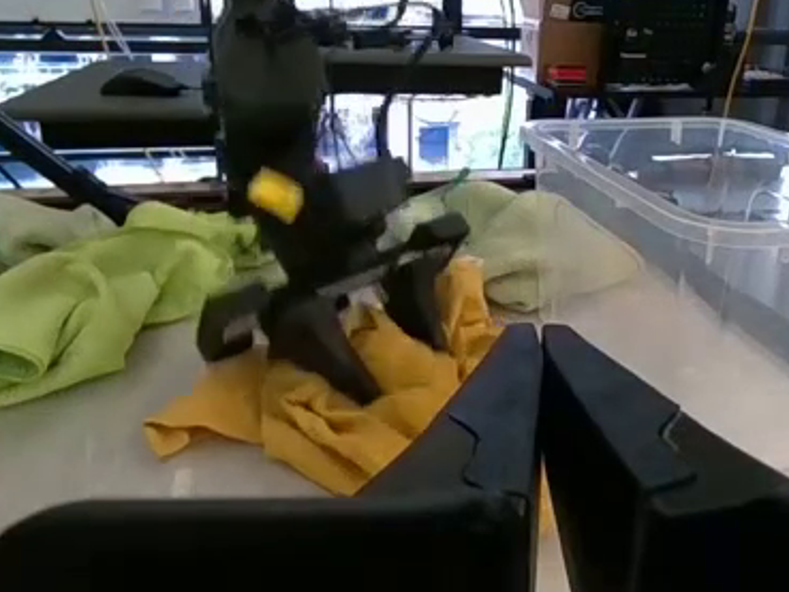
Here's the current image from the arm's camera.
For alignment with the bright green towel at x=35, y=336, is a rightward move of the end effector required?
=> no
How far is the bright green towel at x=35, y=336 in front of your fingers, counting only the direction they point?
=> 11.2 inches
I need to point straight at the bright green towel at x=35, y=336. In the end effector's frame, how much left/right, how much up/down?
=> left 11.3 inches and down 6.1 inches
